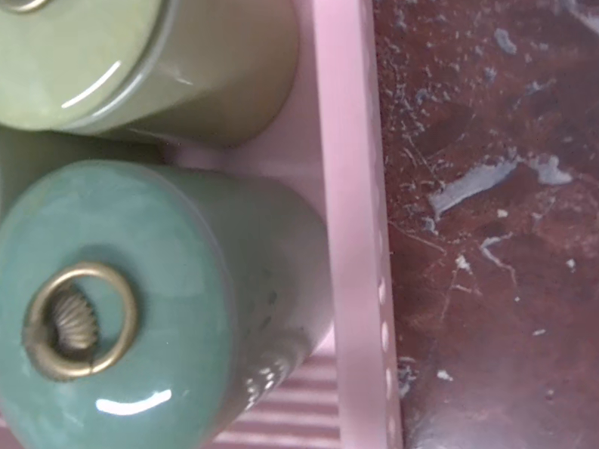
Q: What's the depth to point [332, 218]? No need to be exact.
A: 5 inches.
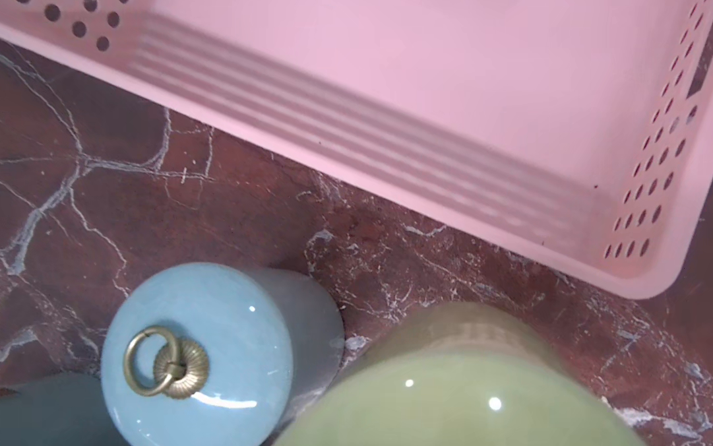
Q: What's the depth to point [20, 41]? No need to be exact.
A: 10 inches.
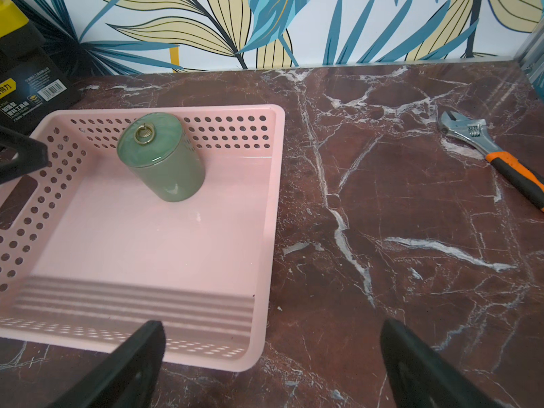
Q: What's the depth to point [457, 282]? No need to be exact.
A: 10 inches.
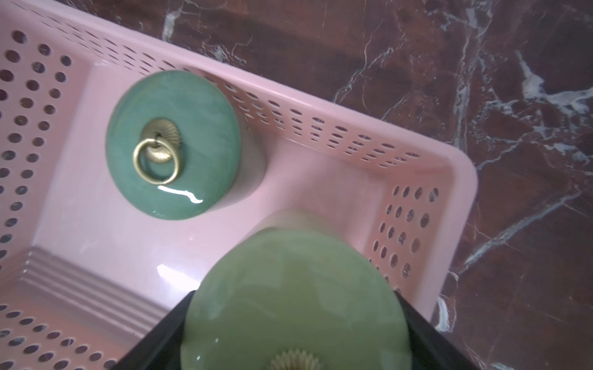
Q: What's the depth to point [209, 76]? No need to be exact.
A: 5 inches.
